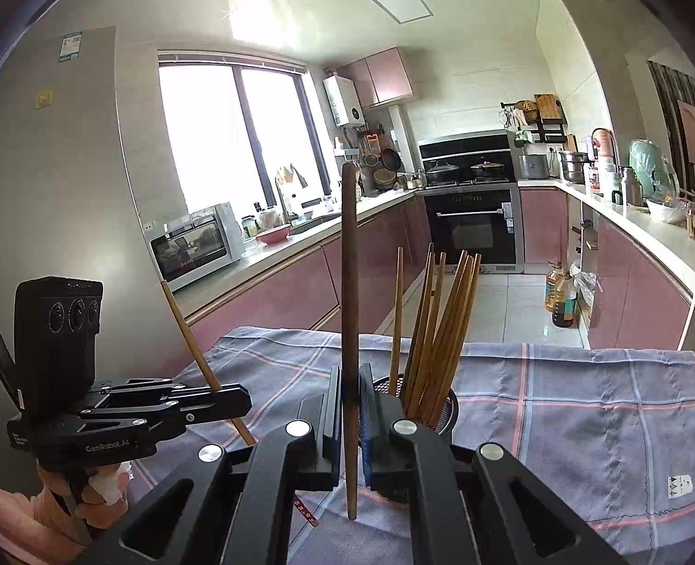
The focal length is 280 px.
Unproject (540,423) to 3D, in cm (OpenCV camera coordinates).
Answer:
(20.7, 14.5, 21.8)

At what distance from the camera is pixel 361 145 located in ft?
8.556

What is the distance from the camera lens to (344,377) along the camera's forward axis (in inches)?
4.21

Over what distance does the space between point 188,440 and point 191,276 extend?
0.749 m

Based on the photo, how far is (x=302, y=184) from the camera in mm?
1597

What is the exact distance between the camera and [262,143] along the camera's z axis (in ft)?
6.054

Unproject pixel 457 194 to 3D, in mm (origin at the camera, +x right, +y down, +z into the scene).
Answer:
(905, -739, 2128)

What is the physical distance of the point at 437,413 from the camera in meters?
0.201

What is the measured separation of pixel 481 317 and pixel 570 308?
2.005ft

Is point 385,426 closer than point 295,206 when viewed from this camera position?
Yes

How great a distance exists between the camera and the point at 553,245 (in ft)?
6.004

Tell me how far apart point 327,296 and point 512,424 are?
111.4cm

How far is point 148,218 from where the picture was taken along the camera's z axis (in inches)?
41.80

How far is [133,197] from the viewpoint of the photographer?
0.522m

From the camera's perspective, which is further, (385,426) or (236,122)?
(236,122)

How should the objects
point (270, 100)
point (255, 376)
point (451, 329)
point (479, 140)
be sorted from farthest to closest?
point (479, 140), point (270, 100), point (255, 376), point (451, 329)

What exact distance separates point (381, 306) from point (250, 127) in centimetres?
158.2

